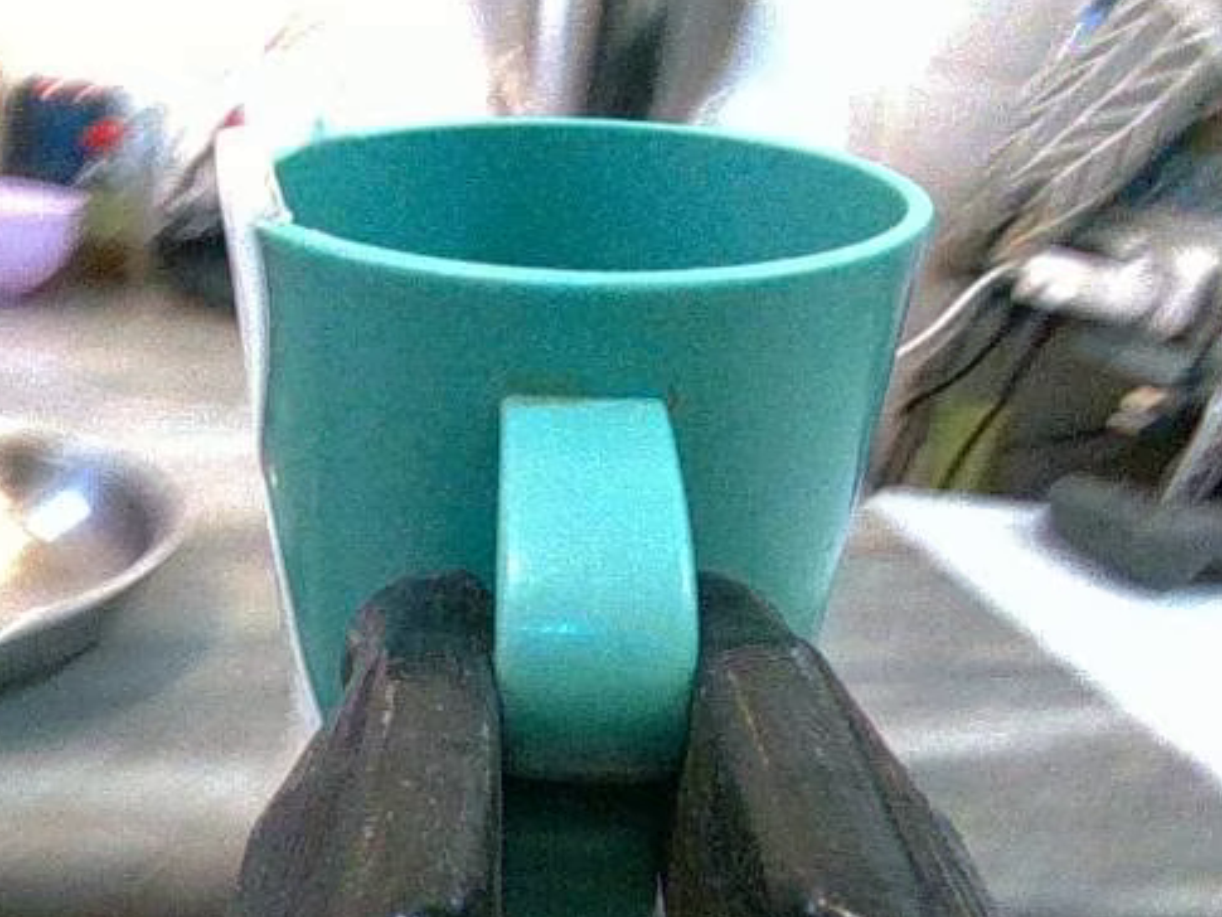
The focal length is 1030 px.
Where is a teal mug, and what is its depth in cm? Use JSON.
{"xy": [575, 356], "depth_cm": 8.6}
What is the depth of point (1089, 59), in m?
0.724
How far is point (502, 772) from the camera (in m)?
0.077
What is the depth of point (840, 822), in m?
0.060
